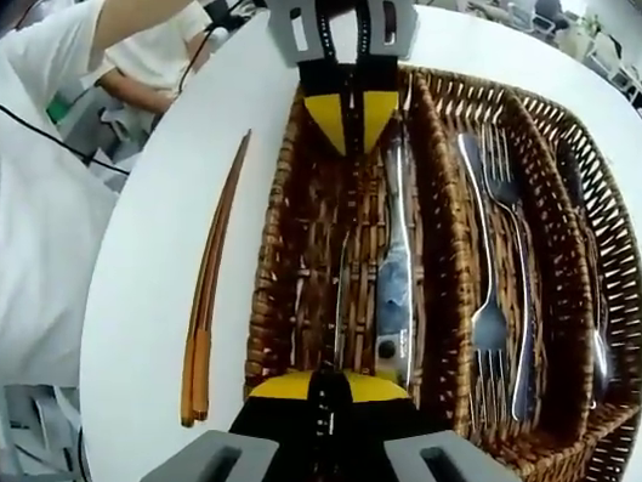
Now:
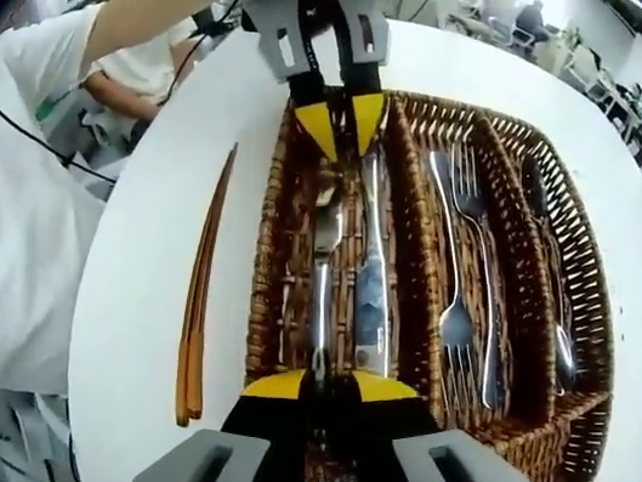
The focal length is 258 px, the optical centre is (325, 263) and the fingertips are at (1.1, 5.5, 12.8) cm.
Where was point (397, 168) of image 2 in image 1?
[423, 150]
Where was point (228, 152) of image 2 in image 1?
[241, 138]
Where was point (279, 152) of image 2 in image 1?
[290, 132]
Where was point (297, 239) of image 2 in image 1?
[314, 229]
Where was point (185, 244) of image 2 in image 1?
[196, 230]
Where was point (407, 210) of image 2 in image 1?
[435, 196]
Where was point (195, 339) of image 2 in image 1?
[202, 338]
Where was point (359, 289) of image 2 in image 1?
[381, 285]
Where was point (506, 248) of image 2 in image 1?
[543, 240]
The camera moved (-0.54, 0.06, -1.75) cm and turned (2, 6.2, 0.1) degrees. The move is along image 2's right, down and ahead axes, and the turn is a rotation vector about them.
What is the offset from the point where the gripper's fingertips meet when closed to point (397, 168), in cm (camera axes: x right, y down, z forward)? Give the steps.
In image 1: (423, 150)
Lens distortion: too large to triangulate
Estimated depth ~ 16.8 cm
Right of the camera ~ 5.1 cm
Down from the camera ~ -6.7 cm
From the fingertips = (right, down, depth) - fingertips = (5.1, -6.7, 16.8) - (1.1, 5.5, 12.8) = (4.0, -12.2, 4.0) cm
Between the fingers? no
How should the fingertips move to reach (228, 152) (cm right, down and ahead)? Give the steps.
In image 1: (241, 138)
Lens distortion: too large to triangulate
Estimated depth ~ 21.1 cm
Right of the camera ~ -8.9 cm
Down from the camera ~ -10.3 cm
From the fingertips = (right, down, depth) - fingertips = (-8.9, -10.3, 21.1) - (1.1, 5.5, 12.8) = (-10.0, -15.8, 8.3) cm
Between the fingers? no
